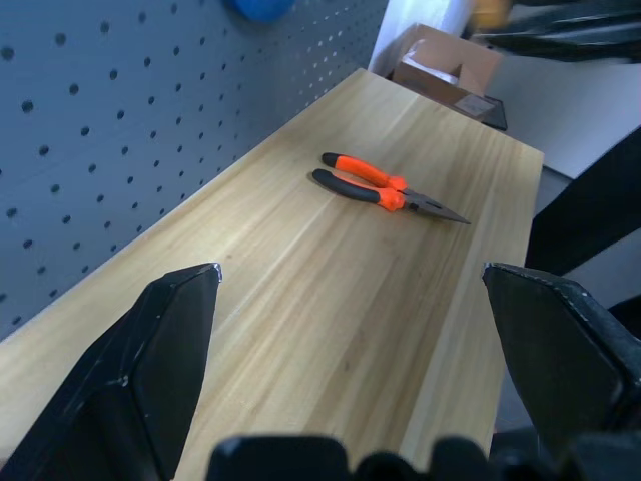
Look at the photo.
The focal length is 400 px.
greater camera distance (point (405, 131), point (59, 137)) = Point (405, 131)
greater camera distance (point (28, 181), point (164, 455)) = Point (28, 181)
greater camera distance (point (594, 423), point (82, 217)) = Point (82, 217)
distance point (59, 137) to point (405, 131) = 391 millimetres
